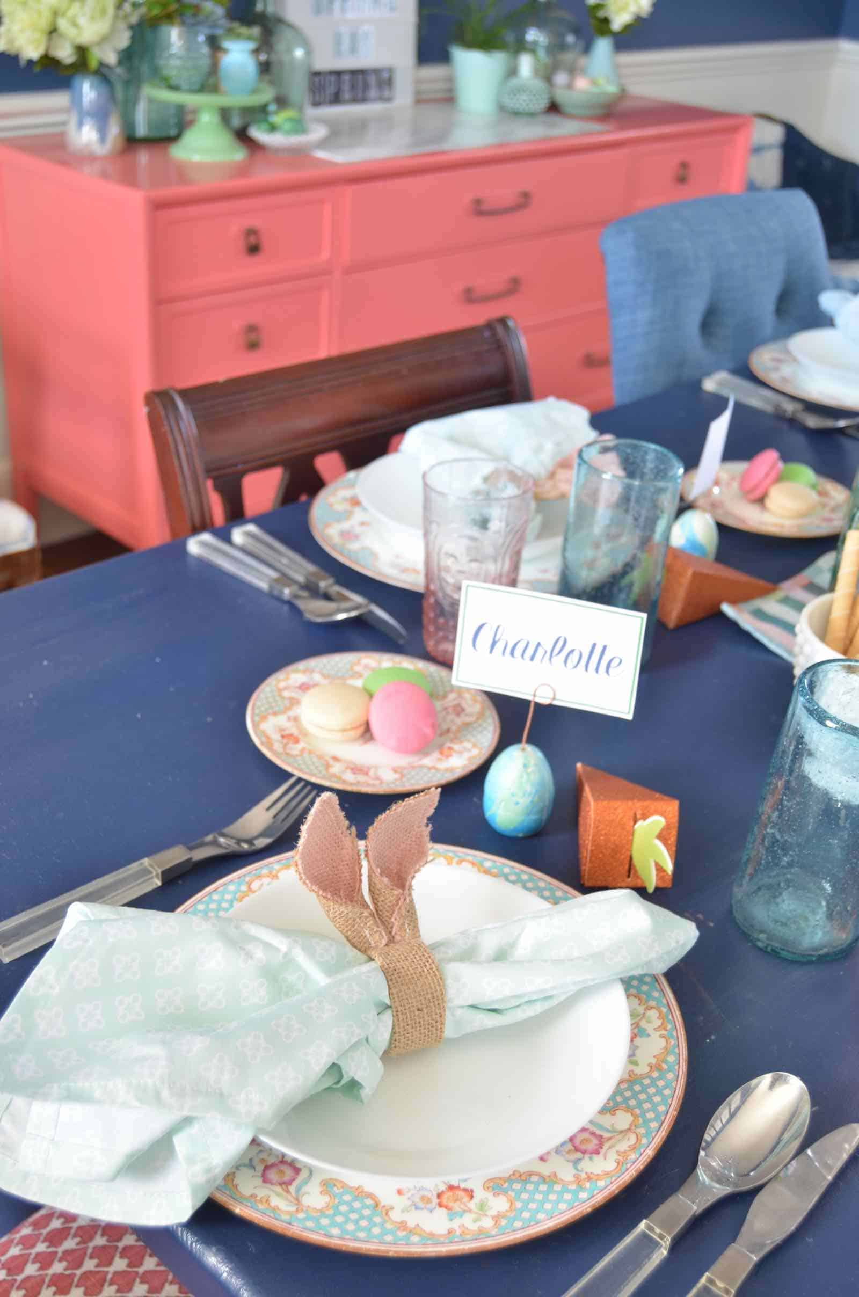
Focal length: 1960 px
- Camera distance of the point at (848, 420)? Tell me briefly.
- 170.6 cm.
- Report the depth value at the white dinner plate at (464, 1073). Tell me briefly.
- It's about 93.5 cm away.
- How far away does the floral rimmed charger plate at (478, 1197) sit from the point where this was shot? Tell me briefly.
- It's roughly 87.6 cm from the lens.
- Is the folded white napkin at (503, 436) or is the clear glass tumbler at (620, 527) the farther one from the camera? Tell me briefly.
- The folded white napkin is deeper.
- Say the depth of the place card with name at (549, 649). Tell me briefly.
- I'd estimate 110.7 cm.
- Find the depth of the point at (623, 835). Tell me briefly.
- 106.2 cm, roughly.
